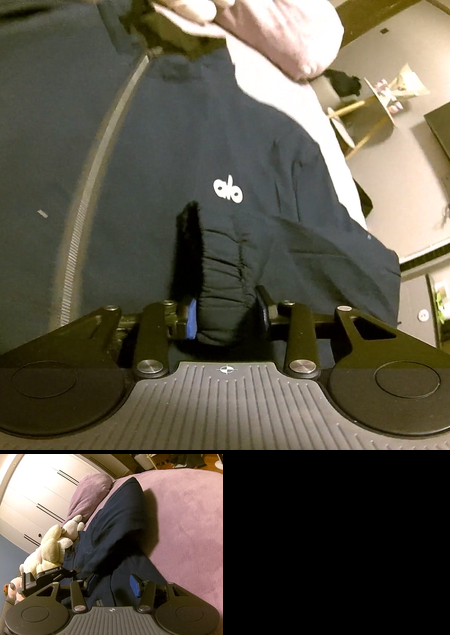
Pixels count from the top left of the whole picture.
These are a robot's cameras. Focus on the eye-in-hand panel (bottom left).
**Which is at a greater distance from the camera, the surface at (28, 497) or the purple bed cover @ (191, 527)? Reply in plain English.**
Looking at the surface at (28, 497) and the purple bed cover @ (191, 527), the one further back is the surface at (28, 497).

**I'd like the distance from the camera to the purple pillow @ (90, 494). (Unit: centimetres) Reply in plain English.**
In this image, the depth of the purple pillow @ (90, 494) is roughly 71.7 cm.

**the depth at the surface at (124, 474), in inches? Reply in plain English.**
The surface at (124, 474) lies at roughly 116.6 in from the camera.

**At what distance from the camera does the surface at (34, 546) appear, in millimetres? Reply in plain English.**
The surface at (34, 546) has a depth from the camera of 2114 mm.

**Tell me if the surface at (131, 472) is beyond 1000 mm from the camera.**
Yes.

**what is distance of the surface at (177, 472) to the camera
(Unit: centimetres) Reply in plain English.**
Along the camera's viewing axis, the surface at (177, 472) is 18.2 cm out.

